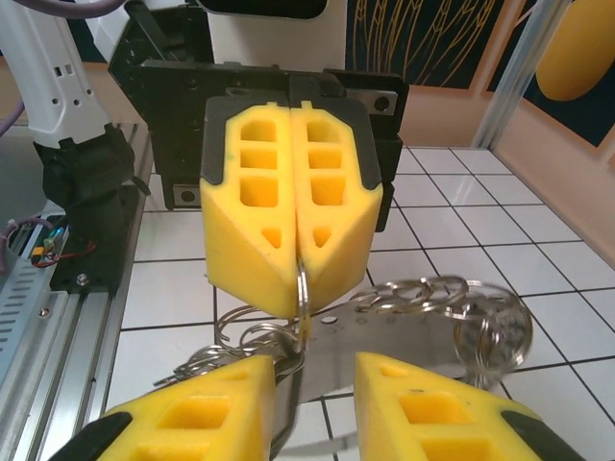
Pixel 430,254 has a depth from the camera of 55 cm.
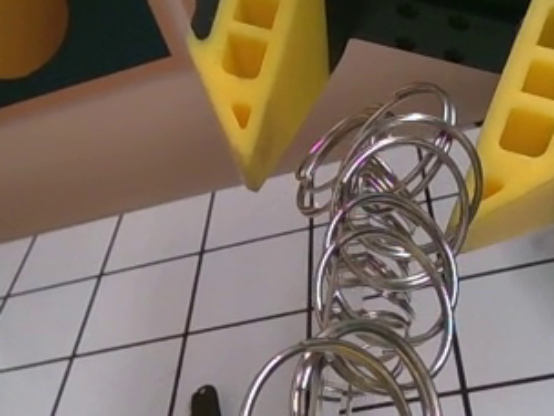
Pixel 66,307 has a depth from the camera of 63 cm.
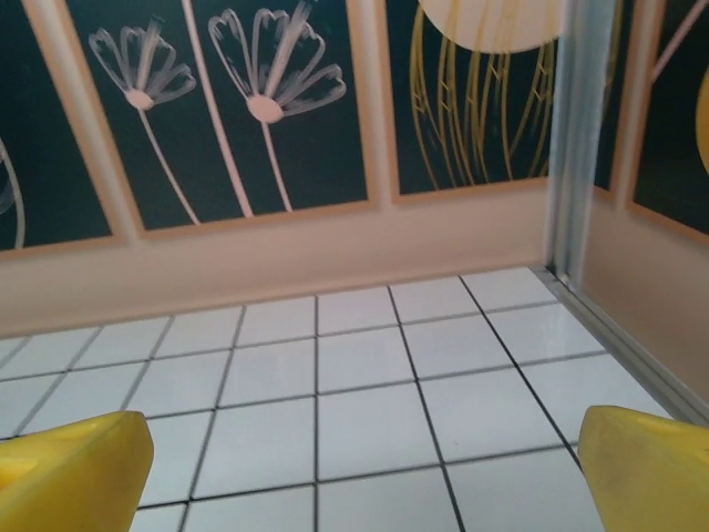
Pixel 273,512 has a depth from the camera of 32 cm.
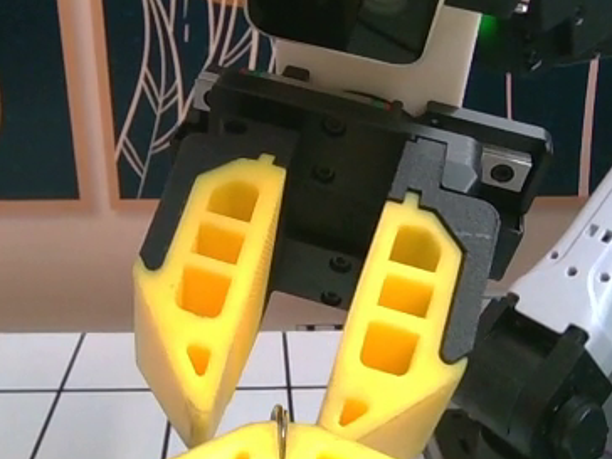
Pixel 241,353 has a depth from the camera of 15 cm.
